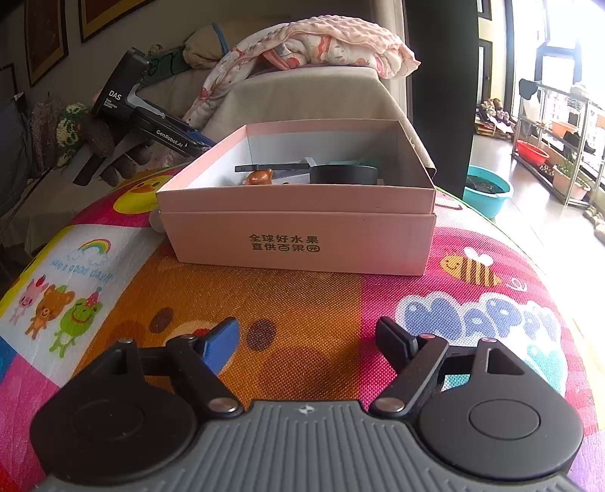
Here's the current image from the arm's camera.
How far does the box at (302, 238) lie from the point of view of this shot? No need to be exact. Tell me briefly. 7 inches or so.
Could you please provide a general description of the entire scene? An open pink box holding a few items rests on a colourful surface decorated with cartoon animals, with a black gripper in the foreground and another black device to the left of the box. Behind it are a fabric-covered seat with a patterned blanket on top and framed pictures on the wall. To the right, a bright area contains a metal rack and a turquoise basin.
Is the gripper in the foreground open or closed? The gripper is open.
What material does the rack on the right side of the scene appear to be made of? The rack appears to be made of metal.
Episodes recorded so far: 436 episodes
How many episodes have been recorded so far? 436 episodes
